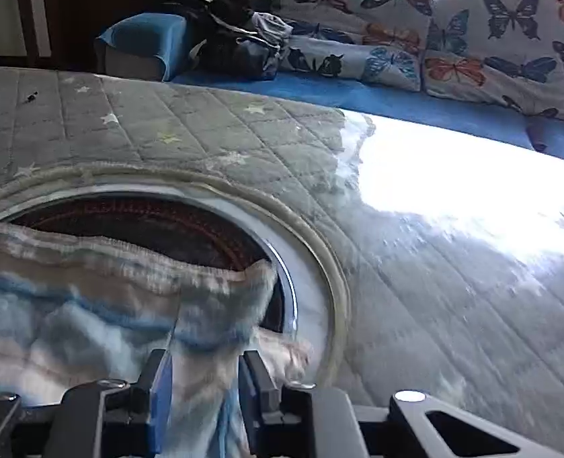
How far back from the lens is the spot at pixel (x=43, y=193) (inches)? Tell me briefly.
Seen from the camera, the spot at pixel (x=43, y=193) lies at a depth of 14.4 in.

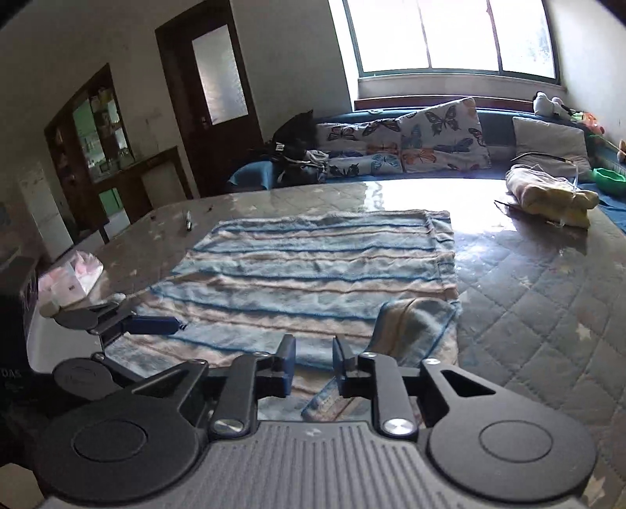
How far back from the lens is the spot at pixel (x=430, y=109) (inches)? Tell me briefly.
Seen from the camera, the spot at pixel (x=430, y=109) lies at a depth of 61.8 in.

